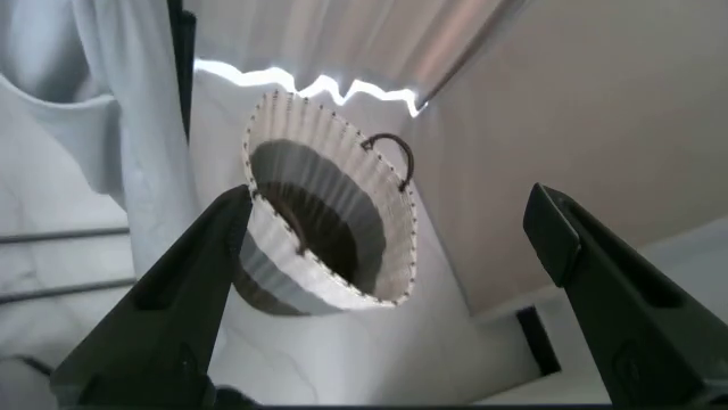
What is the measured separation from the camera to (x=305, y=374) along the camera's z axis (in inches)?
39.34

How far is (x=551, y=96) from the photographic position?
1060 millimetres

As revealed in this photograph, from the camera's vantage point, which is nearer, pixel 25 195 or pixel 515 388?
pixel 25 195

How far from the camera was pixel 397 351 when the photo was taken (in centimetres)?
114.1

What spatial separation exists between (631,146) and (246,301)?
107.6 centimetres

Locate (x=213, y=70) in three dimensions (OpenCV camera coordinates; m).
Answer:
(-0.557, -0.500, 1.358)

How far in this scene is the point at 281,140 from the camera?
0.935m

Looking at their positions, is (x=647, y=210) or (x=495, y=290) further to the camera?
(x=495, y=290)

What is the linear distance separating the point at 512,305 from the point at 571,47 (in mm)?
792

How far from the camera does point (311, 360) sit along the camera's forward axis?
1021 mm

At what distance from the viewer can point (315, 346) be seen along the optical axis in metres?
1.046

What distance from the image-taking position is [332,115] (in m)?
0.870

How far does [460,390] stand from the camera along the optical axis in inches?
45.80

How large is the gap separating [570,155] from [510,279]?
0.432 meters

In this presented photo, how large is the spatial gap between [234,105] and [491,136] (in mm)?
916

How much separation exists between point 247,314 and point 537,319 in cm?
99.5

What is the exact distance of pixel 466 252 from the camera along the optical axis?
1337 millimetres

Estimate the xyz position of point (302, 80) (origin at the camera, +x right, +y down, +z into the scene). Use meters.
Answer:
(-0.248, -0.504, 1.490)

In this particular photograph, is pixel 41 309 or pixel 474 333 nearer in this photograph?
pixel 41 309

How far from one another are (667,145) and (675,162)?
0.044 metres

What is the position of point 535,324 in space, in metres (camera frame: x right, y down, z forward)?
(0.623, 0.432, 1.319)
